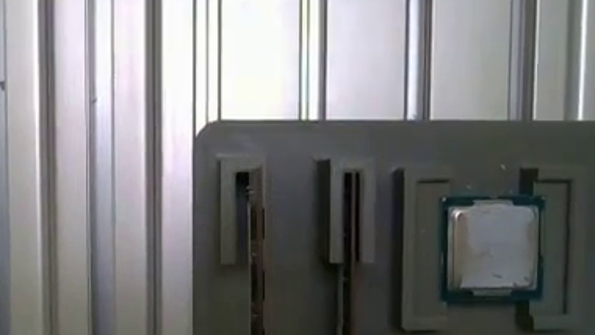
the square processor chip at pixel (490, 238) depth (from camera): 0.213m
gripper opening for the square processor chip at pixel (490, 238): 0.034m
